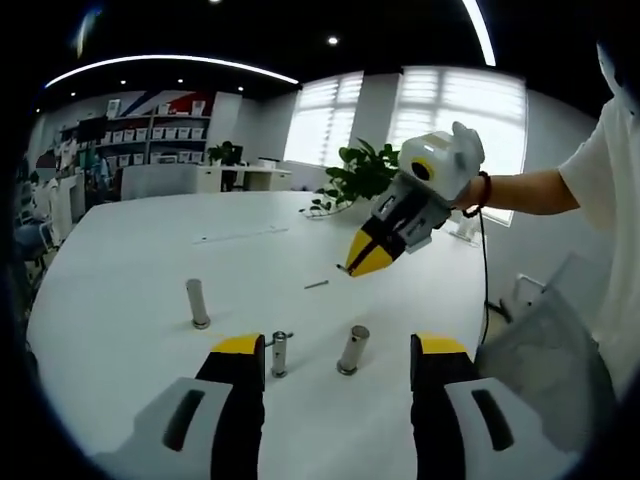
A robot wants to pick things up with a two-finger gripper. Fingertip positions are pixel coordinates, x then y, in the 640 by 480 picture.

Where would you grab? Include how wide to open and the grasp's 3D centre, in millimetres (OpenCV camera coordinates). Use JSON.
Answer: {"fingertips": [[181, 304], [212, 300]], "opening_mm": 42, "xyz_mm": [-170, 73, 215]}

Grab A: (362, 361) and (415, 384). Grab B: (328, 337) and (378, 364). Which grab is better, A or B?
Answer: B

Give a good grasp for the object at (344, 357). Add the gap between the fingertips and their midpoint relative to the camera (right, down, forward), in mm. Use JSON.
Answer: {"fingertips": [[323, 350], [380, 350]], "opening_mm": 65, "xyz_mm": [21, 115, 207]}

